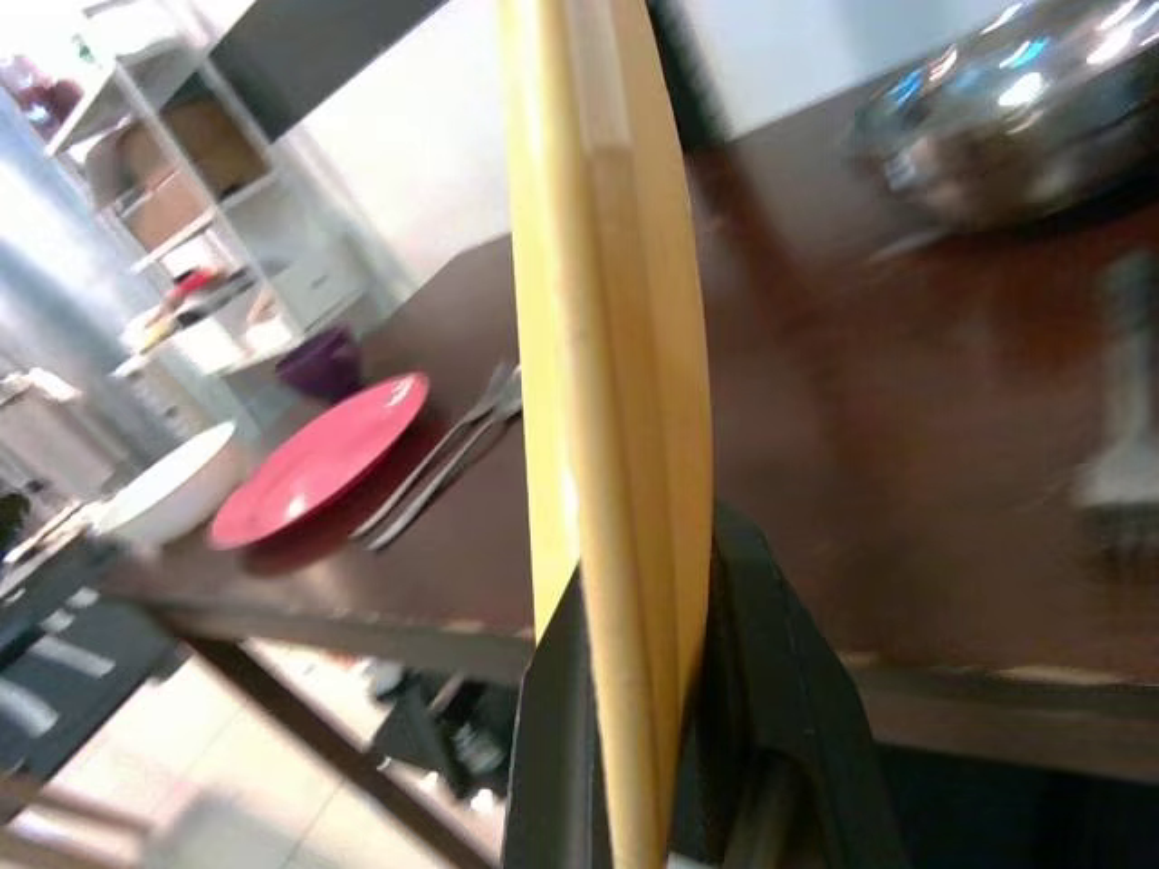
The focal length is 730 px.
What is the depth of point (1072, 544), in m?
0.199
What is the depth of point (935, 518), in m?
0.232
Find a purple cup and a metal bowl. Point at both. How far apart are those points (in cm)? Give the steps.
Purple cup: at (323, 366), depth ≈ 72.2 cm
Metal bowl: at (991, 143), depth ≈ 30.3 cm
Difference across the image ≈ 42.9 cm
Depth difference = 72.2 - 30.3 = 41.9 cm
Straight-line distance = √(difference across the image² + depth difference²) = √(42.9² + 41.9²) = 60.0 cm
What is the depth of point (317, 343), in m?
0.743
